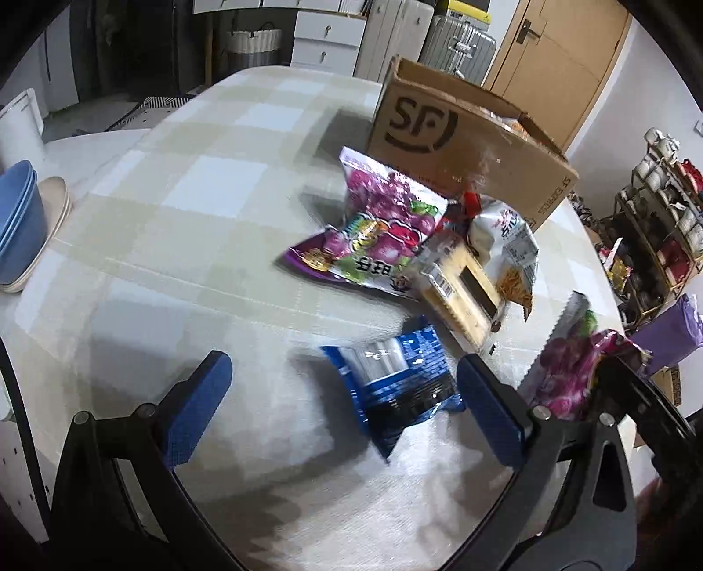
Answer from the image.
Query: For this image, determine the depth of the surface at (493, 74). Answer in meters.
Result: 1.260 meters
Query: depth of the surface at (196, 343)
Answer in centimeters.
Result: 13.3 centimeters
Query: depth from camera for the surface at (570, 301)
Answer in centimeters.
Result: 11.7 centimeters
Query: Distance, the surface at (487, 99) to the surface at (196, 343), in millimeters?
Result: 398 millimeters
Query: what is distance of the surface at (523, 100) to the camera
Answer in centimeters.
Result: 134.3 centimeters
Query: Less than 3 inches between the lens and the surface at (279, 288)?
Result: nope
